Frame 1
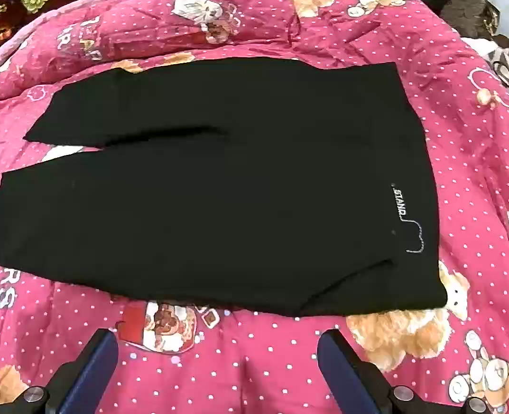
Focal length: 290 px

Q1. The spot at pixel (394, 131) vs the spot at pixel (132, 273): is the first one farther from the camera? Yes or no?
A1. yes

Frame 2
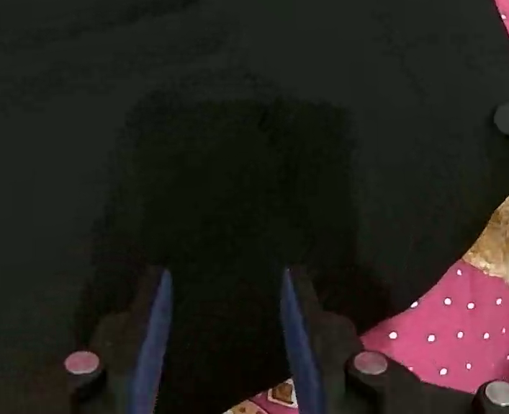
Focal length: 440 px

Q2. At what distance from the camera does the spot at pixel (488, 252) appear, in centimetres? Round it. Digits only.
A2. 22

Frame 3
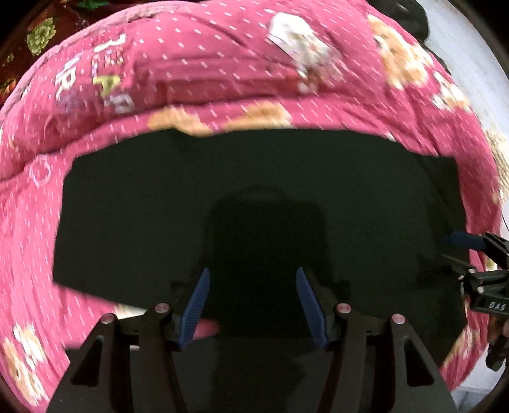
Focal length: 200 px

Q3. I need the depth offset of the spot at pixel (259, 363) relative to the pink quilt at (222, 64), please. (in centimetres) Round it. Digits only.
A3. -5

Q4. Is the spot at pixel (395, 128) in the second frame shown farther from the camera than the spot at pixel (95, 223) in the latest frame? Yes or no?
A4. yes

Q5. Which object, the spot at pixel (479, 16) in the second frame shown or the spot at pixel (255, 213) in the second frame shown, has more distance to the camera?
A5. spot at pixel (479, 16) in the second frame shown

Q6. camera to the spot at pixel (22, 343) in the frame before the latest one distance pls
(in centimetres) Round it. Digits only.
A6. 15

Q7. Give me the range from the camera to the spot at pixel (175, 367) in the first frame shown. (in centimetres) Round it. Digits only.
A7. 21

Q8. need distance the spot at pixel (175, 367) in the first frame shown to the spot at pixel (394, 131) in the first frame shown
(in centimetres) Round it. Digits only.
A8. 35

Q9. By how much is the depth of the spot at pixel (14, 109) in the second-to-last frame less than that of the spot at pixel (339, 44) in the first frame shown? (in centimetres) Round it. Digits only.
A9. 25

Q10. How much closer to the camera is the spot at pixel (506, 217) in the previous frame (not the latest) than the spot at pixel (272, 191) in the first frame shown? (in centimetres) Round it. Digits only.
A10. 5

